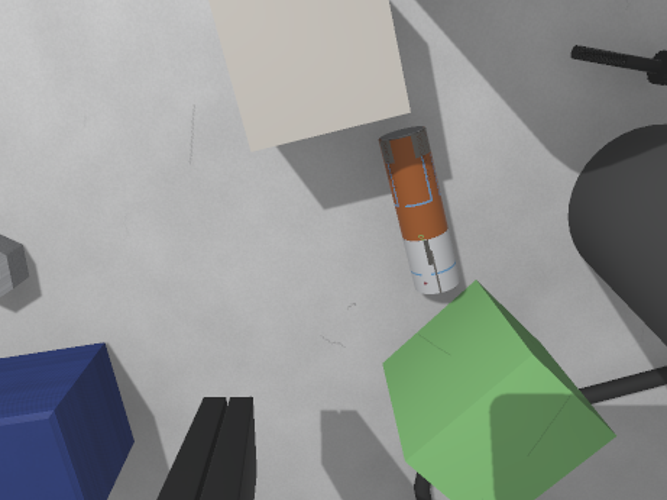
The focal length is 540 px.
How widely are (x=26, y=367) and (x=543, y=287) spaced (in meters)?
0.171

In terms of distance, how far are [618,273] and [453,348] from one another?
5.0 cm

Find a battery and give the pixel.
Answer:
(420, 209)

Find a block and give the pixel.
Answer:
(488, 409)

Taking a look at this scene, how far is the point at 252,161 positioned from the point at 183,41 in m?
0.041

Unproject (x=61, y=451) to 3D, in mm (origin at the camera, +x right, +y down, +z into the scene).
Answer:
(-75, 55, 151)

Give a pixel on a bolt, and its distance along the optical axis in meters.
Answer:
[653,65], 0.154 meters

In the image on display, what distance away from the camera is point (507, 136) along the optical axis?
166 millimetres

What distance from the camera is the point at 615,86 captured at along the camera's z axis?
0.532 ft

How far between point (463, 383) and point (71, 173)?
132 mm

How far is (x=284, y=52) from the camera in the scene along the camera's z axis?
0.119 meters

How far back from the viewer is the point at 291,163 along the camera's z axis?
0.546 ft

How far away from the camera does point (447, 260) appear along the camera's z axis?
0.541 feet

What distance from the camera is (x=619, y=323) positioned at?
0.620 feet

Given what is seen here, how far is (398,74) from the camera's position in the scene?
12.2 centimetres

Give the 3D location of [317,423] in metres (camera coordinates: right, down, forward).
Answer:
(-0.006, 0.062, 0.198)

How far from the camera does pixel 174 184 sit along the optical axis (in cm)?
16.7
